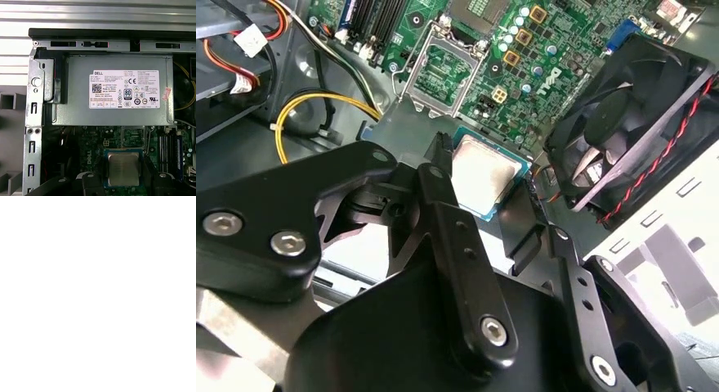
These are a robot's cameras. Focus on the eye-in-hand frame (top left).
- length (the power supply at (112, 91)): 0.117m.
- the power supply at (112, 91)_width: 0.079m.
